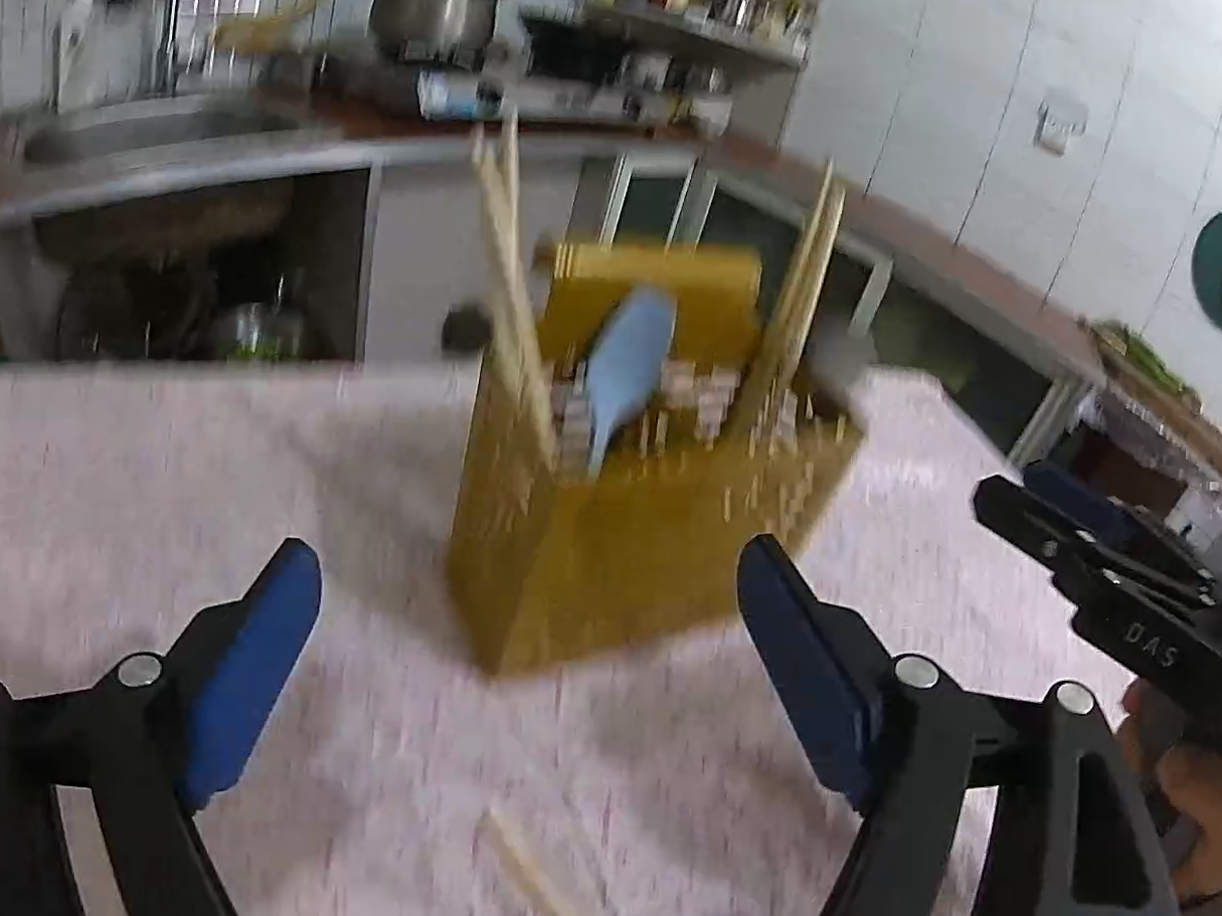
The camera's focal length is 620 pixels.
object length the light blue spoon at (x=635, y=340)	0.065 m.
